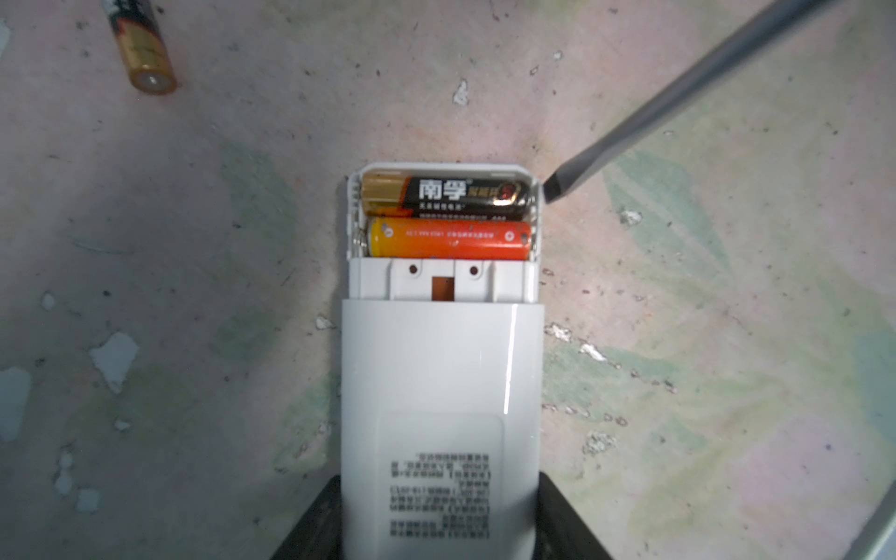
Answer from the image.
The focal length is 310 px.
Which side of the black-and-gold battery near (132, 18) is the orange battery near (402, 238) not on, left or right? Left.
A point further along the ray from the black-and-gold battery near (132, 18) past the orange battery near (402, 238) lies on which side of the orange battery near (402, 238), left or right? Right.
